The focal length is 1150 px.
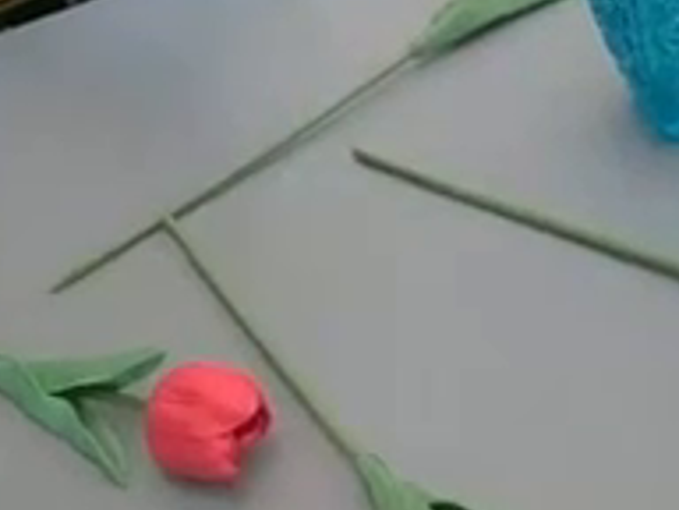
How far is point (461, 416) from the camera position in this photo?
1.245 feet

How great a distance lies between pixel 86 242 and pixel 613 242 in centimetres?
23.4

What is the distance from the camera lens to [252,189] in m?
0.509

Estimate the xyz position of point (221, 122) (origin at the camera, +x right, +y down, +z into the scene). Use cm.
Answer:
(-5.4, -6.1, 55.0)

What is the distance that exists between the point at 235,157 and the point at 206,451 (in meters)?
0.186

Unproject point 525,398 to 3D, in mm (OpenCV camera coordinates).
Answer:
(62, 48, 378)

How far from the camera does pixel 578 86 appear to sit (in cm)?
49.3

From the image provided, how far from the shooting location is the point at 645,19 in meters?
0.408

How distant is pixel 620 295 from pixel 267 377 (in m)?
0.131

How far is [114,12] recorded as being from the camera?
66.3cm

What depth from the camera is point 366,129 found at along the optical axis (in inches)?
20.32

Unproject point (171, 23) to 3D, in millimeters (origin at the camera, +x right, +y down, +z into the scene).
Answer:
(-88, -122, 633)

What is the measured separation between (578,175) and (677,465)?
14.7cm

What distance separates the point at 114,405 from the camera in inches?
16.80

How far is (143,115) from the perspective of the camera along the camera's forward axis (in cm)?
57.4

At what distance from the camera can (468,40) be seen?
0.542 meters
